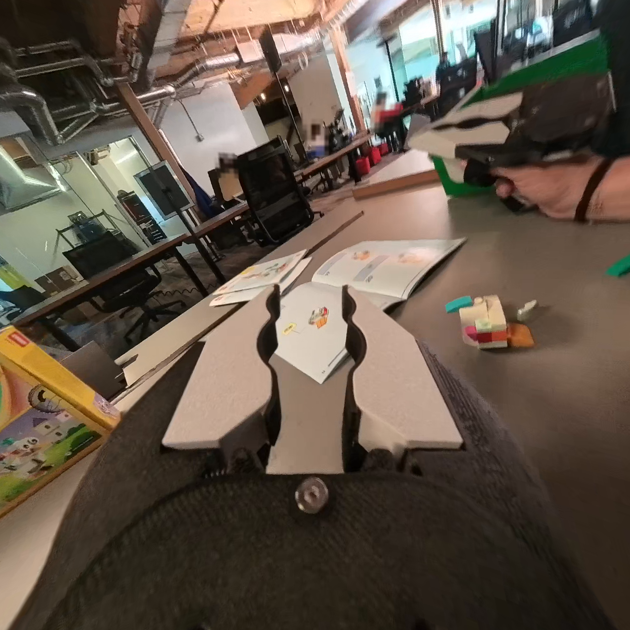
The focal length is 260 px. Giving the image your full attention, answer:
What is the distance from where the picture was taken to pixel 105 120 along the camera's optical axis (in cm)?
464.0

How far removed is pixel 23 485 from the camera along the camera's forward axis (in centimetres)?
25.8

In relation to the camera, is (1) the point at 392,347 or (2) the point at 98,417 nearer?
(1) the point at 392,347

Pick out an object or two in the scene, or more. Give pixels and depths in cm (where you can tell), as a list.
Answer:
- yellow lego box (44, 409): 25.2 cm
- open instruction booklet (385, 265): 32.9 cm
- grey table (511, 426)

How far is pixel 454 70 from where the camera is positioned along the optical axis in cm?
334.9

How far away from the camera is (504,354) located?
17.8cm

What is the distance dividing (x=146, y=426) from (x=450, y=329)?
0.701ft

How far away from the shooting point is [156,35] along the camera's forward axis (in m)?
3.15

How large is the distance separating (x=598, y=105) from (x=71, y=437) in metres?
0.55

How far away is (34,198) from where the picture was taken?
461.0 cm

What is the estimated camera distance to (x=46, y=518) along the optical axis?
0.23m

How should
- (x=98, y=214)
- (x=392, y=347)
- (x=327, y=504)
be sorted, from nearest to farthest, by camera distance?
(x=327, y=504), (x=392, y=347), (x=98, y=214)

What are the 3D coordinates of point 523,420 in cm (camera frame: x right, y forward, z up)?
(11.2, 14.2, -5.7)

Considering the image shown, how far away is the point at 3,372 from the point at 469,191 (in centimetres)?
61.2

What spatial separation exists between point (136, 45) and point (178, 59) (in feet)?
4.40

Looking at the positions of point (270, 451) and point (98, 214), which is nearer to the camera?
point (270, 451)

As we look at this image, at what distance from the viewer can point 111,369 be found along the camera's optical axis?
0.42 meters

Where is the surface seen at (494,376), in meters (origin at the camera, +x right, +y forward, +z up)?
(0.114, 0.169, -0.039)
